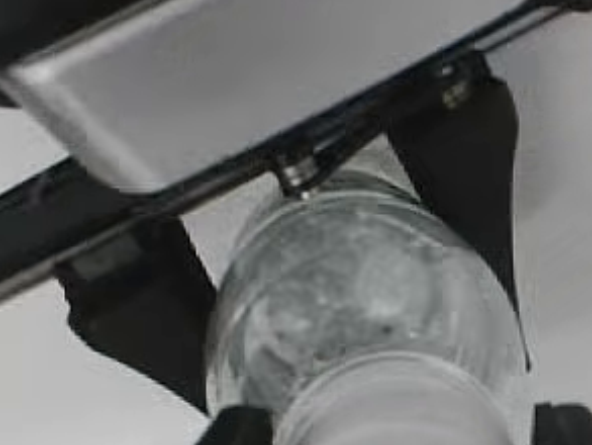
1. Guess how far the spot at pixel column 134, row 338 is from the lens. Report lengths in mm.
207 millimetres.
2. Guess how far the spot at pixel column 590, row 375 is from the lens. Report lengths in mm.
That's 287 millimetres.
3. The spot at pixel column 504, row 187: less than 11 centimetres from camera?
no
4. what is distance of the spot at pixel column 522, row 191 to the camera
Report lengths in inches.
Maybe 11.0 inches.
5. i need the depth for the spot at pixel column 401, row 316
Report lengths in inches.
6.6 inches, roughly.
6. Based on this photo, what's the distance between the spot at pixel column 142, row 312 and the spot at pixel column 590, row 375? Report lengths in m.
0.146 metres or so.
